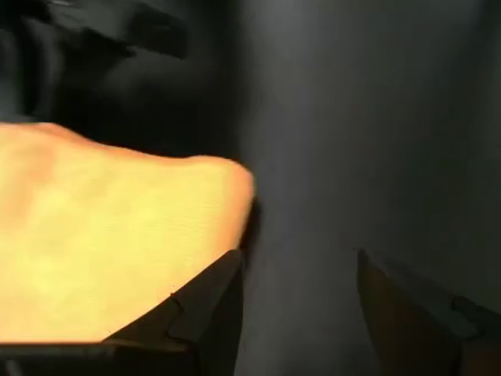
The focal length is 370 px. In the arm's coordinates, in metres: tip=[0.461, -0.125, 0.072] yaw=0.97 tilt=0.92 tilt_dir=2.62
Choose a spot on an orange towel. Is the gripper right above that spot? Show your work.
Orange towel: pixel (72, 226)
Going straight down, the gripper lands at: (308, 329)
Error right in the picture ≈ -0.133 m
Error up in the picture ≈ 0.062 m
Picture right, in the arm's axes = (cos(yaw), sin(yaw)) = (cos(0.97), sin(0.97)) = (0.565, 0.825)
Picture up, in the arm's axes = (-sin(yaw), cos(yaw)) = (-0.825, 0.565)
Move = error right · picture right + error up · picture up = -0.133 · (0.565, 0.825) + 0.062 · (-0.825, 0.565) = (-0.126, -0.075) m
New position = tip + move = (0.461, -0.125) + (-0.126, -0.075) = (0.335, -0.200) m
Distance to move = √((-0.126)² + (-0.075)²) = 0.147 m
Lined up (within 0.02 m)? 0.147 ≥ 0.02, so no
